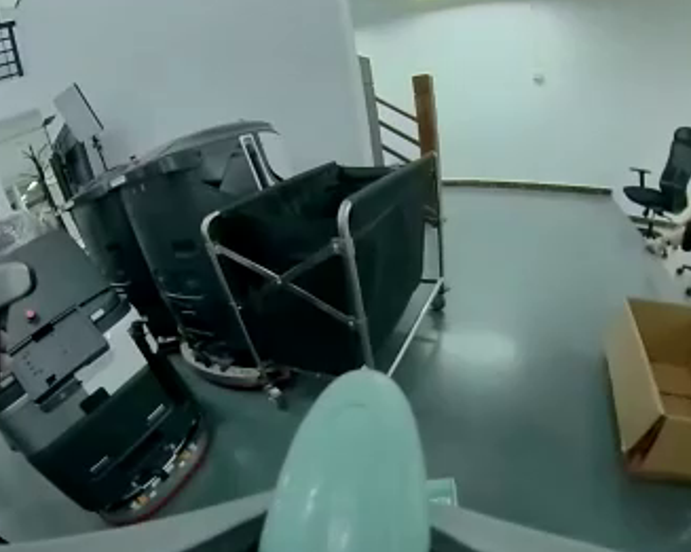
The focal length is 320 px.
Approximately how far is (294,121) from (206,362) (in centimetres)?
126.1

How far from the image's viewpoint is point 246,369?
1.359 m

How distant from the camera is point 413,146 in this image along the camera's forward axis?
126.98 inches

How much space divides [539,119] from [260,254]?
12.438 ft

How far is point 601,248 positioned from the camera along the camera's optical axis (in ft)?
6.772

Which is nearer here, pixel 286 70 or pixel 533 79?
pixel 286 70

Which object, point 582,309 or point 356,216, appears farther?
point 582,309

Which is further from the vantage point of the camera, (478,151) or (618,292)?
(478,151)

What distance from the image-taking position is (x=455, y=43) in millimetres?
3296

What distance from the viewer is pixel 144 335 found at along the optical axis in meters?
0.898

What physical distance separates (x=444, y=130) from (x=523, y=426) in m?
3.758

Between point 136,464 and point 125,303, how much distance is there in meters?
0.535

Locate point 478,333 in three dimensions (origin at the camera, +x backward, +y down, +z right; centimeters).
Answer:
(-145.5, 26.2, 64.3)

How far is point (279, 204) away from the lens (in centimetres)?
121.5

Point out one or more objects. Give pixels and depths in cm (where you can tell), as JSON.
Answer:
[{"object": "handle", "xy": [337, 527]}, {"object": "black cart", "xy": [326, 284], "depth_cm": 85.1}]

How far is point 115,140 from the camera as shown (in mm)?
2082

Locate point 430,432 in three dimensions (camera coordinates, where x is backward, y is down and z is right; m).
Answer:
(-1.018, 0.545, 0.303)

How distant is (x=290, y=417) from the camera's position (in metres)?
1.179
